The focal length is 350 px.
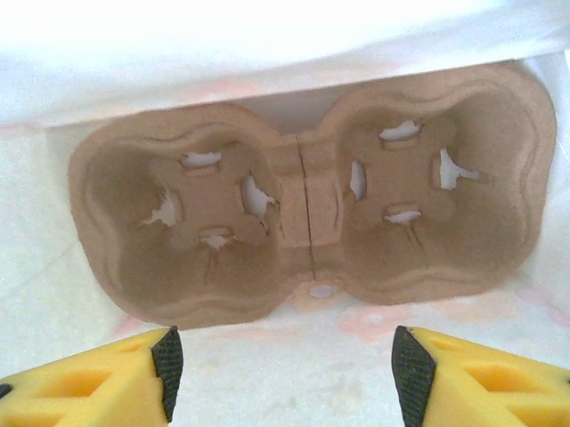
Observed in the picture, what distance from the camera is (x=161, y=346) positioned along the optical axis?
0.081 metres

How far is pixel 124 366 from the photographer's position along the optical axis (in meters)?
0.070

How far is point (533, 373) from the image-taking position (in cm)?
6.5

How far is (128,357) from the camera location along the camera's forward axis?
74mm

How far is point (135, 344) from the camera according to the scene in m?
0.081

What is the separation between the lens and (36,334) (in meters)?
0.239

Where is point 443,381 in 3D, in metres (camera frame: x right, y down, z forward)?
(0.031, 0.031, 0.065)

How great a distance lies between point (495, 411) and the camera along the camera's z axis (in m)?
0.055

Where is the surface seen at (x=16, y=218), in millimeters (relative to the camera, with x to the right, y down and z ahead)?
(-166, 2, 217)

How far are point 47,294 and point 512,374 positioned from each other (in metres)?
0.263

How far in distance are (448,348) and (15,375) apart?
0.089 m

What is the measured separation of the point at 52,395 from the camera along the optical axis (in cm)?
6.5

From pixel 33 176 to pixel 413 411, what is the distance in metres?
0.229

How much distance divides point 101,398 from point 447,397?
0.062 m

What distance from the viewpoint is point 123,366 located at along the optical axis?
0.070 metres

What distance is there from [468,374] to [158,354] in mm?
66

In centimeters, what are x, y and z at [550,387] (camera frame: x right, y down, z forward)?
(4.7, 3.0, 6.1)
